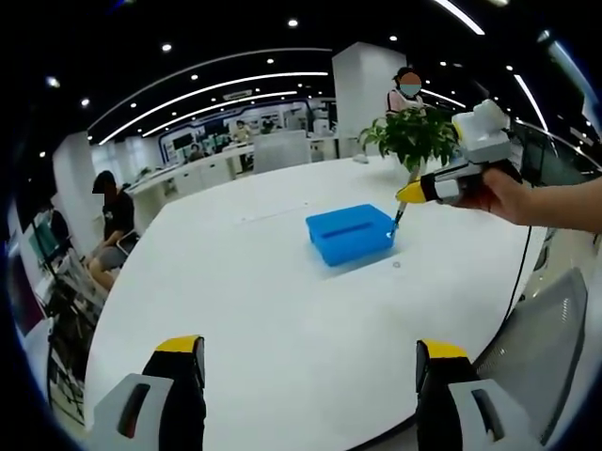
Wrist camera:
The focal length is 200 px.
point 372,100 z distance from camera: 212 cm.
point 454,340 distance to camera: 21 cm.
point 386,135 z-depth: 64 cm.
